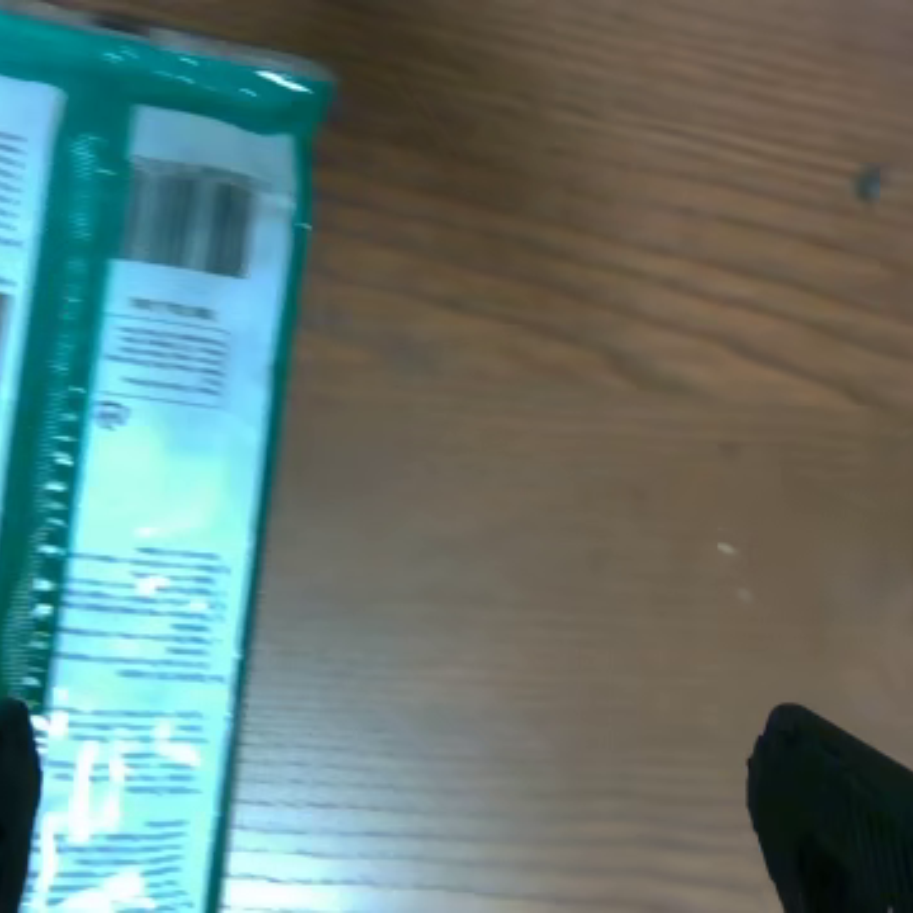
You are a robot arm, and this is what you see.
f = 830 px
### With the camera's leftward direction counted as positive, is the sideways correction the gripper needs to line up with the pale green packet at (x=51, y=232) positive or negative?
Positive.

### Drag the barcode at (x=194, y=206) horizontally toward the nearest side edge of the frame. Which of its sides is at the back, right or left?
Right.

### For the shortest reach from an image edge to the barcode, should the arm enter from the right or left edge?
Left.

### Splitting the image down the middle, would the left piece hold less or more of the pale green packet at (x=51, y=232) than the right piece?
More.

